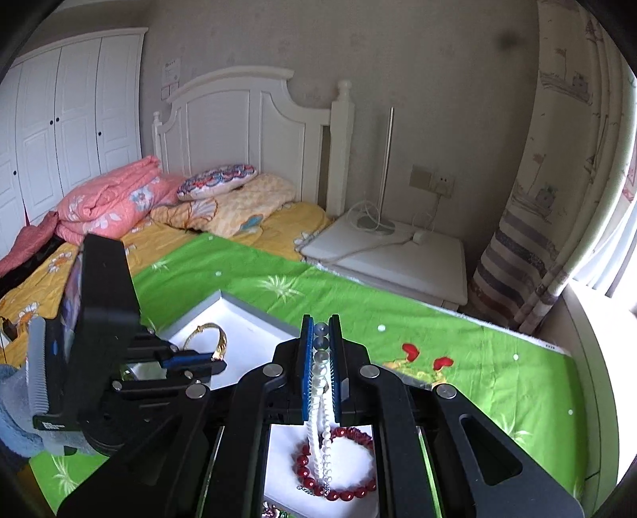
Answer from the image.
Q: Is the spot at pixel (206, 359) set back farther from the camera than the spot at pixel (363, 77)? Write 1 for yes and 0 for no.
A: 0
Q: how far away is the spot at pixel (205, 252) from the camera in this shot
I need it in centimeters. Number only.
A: 44.2
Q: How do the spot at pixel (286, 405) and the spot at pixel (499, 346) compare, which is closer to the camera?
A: spot at pixel (286, 405)
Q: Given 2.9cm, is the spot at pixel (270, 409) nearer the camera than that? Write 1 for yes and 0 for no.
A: 0
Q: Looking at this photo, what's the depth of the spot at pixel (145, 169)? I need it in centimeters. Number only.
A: 92.2
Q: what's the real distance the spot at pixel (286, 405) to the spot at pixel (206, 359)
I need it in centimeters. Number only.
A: 16.4
